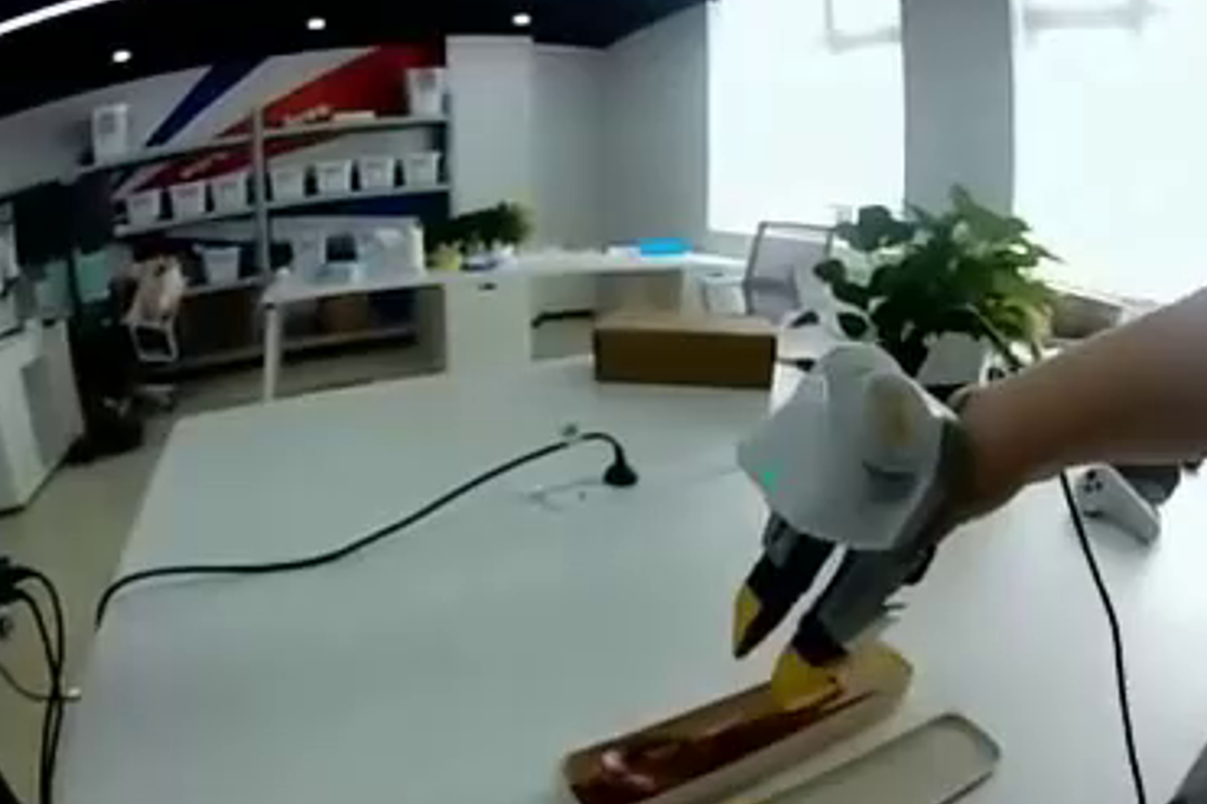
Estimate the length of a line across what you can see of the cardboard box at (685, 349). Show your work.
Physical size ≈ 29.0 cm
Edges: (595, 345), (771, 353)
Size in the image = √((771 - 595)² + (353 - 345)²) = 176 px
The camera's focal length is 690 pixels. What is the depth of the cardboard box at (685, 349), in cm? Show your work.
Distance from the camera = focal length × physical size / size in the image = 690 × 29.0 / 176 = 113.7 cm
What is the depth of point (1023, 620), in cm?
48.7
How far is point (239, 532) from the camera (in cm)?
65.3
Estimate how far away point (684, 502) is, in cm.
70.6
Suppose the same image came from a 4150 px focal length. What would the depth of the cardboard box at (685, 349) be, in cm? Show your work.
Distance from the camera = focal length × physical size / size in the image = 4150 × 29.0 / 176 = 683.8 cm
